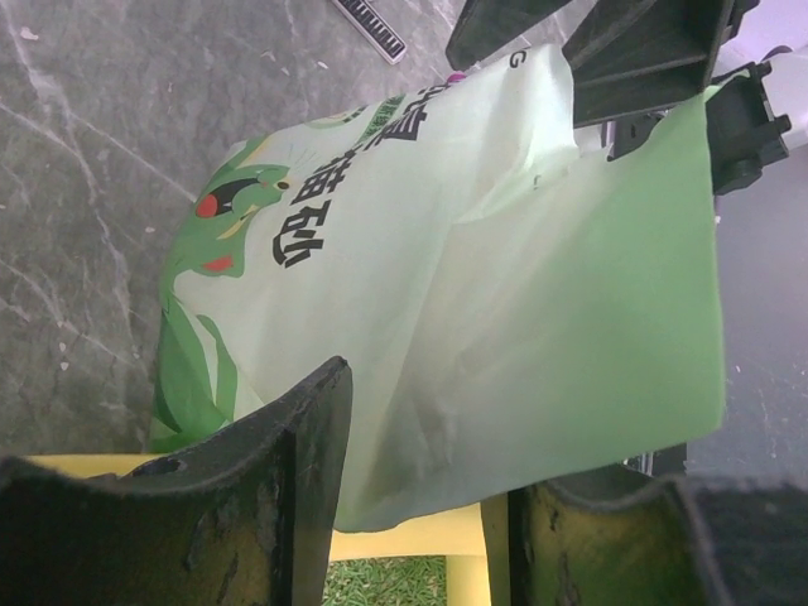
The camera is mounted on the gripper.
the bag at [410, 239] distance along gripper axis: 0.043 m
